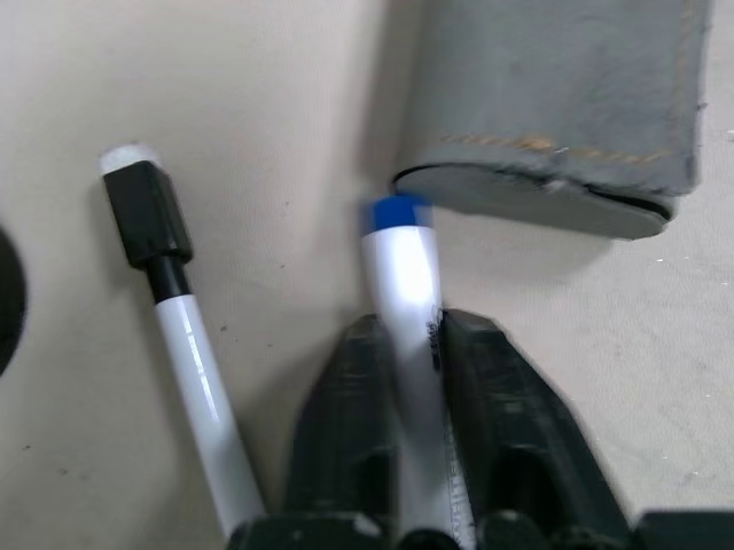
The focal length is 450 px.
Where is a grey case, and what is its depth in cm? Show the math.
Pixel: (552, 115)
Edges: (409, 99), (696, 121)
Apparent size = √((696 - 409)² + (121 - 99)²) = 288 px
Real size ≈ 5.7 cm
Distance from the camera = focal length × real size / apparent size = 450 × 5.7 / 288 = 8.9 cm
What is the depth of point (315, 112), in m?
0.116
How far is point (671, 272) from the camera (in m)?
0.108
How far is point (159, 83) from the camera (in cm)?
12.0
